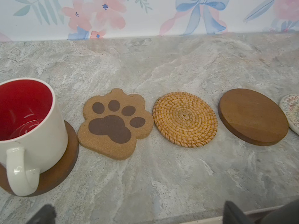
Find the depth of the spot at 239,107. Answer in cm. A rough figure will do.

35 centimeters

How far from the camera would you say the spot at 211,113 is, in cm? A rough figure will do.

35 centimeters

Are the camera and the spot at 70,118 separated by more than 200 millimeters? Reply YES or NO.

YES

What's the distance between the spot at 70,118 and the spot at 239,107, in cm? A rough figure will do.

28 centimeters

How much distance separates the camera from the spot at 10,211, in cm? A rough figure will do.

23 centimeters

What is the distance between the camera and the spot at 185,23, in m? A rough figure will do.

0.52 meters

